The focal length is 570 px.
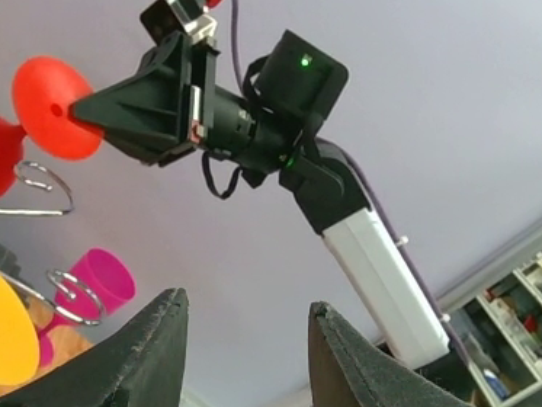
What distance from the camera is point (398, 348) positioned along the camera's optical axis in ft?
1.858

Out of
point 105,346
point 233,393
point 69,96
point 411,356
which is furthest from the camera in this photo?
point 233,393

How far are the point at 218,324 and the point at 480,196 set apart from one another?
0.467m

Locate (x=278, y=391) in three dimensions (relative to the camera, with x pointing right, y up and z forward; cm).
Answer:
(1.3, -34.3, 101.9)

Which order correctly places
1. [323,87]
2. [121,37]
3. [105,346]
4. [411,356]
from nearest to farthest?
1. [105,346]
2. [323,87]
3. [411,356]
4. [121,37]

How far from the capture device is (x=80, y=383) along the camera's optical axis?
81 mm

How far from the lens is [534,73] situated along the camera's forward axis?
812 millimetres

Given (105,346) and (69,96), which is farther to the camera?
(69,96)

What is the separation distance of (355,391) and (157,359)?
0.122 feet

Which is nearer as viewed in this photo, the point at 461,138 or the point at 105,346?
the point at 105,346

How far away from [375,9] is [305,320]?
19.69 inches

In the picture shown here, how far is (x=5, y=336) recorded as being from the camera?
0.847 ft

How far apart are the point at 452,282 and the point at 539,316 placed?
12.395ft

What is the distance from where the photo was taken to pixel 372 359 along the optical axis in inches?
3.82

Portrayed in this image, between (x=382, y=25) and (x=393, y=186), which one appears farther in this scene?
(x=393, y=186)

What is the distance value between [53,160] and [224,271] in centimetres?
31.0

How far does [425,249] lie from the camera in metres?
0.918

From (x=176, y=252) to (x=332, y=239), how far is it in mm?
409

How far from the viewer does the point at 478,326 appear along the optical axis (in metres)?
4.475

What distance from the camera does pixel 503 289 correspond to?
177.54 inches

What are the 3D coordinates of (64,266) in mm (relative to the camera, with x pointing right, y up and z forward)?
(-326, -100, 879)

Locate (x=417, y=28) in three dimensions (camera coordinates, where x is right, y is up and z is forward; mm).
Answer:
(195, 232, 773)

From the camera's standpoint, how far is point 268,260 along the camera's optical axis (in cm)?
90.5
